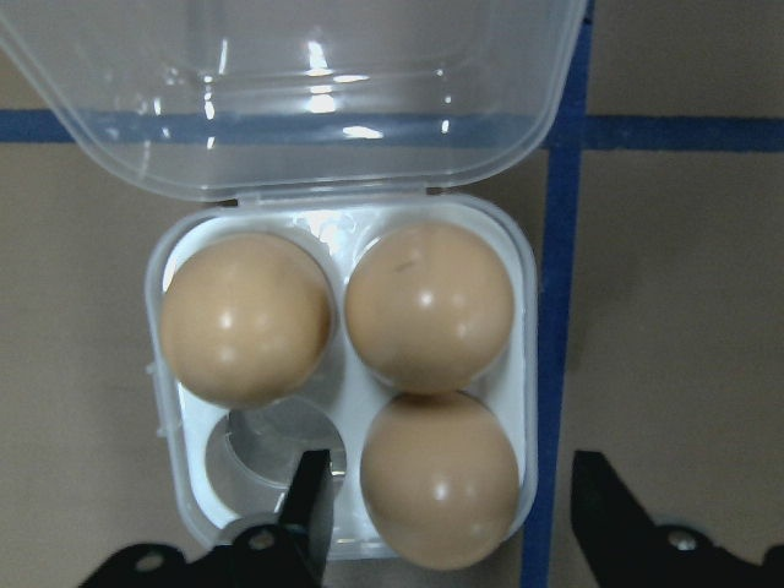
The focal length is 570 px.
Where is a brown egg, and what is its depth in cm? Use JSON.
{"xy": [439, 464], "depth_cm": 13.4}
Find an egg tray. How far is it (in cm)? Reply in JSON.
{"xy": [233, 456], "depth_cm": 17.5}
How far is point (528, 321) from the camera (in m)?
0.154
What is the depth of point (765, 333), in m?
0.184
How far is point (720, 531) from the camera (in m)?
0.198
